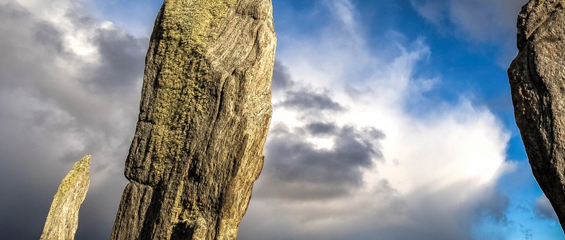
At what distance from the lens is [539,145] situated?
724cm

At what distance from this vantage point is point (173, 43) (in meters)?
13.6

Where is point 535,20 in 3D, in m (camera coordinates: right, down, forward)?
(3.75, -1.48, 8.01)

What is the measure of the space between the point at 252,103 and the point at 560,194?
662 centimetres

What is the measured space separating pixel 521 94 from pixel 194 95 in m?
7.24

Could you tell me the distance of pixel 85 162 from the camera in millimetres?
17330

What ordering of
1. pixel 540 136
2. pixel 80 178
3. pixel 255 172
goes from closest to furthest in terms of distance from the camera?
pixel 540 136 < pixel 255 172 < pixel 80 178

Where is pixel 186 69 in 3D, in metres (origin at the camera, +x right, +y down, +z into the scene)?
(-2.12, -1.13, 13.10)

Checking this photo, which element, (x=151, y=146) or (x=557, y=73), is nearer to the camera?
(x=557, y=73)

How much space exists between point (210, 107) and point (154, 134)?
64.0 inches

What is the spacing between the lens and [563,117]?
705 centimetres

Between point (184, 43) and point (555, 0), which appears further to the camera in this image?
point (184, 43)

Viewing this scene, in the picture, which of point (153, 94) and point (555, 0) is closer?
point (555, 0)

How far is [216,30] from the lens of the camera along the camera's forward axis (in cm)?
1345

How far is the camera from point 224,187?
1131cm

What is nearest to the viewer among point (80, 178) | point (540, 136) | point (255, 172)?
point (540, 136)

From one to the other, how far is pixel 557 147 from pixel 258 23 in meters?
7.97

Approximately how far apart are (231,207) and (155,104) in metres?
3.27

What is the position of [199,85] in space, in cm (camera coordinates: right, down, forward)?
(-177, -76, 1262)

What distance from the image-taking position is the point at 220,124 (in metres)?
11.7

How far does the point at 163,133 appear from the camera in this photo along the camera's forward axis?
12822 millimetres

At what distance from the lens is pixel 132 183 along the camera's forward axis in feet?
41.9

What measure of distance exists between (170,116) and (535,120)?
26.4 ft
